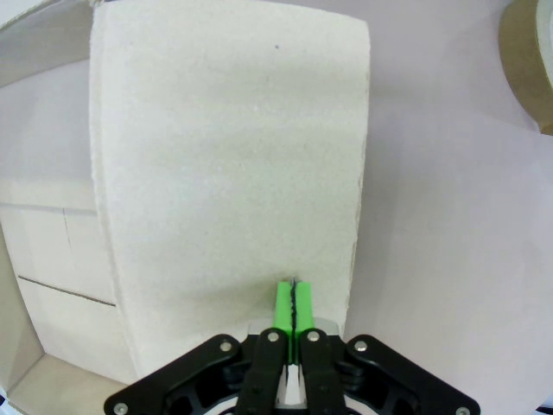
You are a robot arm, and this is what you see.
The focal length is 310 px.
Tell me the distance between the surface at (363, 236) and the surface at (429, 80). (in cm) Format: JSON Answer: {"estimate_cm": 11.9}
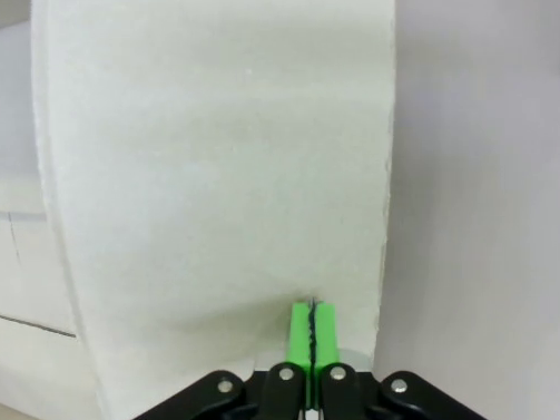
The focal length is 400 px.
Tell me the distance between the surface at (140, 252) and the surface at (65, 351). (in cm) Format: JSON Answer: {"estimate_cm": 21.4}
